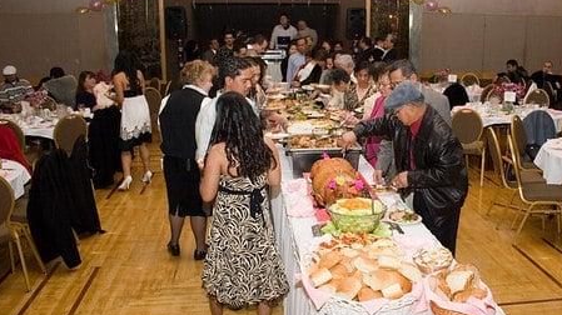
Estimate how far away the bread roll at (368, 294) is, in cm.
249.0
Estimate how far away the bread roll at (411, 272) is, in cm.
264.5
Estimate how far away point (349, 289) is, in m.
2.506
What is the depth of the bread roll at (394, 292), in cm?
249.0
